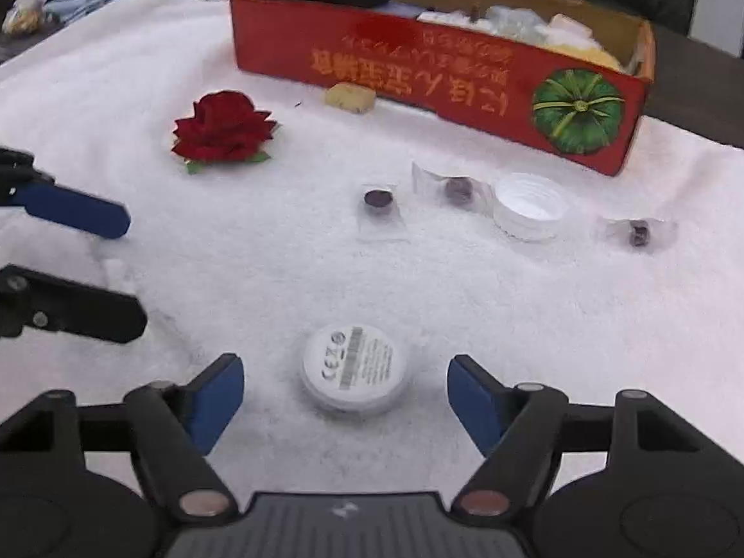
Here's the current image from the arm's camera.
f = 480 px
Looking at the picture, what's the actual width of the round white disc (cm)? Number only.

3.8

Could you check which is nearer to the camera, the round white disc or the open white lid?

round white disc

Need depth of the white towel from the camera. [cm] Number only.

18.3

